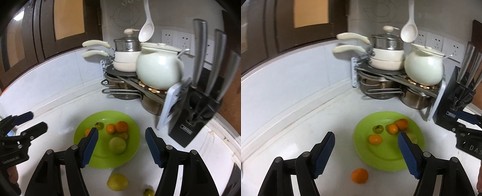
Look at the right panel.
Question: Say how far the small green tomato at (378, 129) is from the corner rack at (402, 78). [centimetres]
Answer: About 21 centimetres

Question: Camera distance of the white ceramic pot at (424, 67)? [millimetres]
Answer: About 277 millimetres

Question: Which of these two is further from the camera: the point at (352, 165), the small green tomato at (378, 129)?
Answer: The small green tomato at (378, 129)

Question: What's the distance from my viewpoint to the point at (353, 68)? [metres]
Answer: About 0.48 metres

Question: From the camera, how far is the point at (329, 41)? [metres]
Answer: About 0.41 metres

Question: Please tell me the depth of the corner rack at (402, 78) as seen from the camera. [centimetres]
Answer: About 37 centimetres

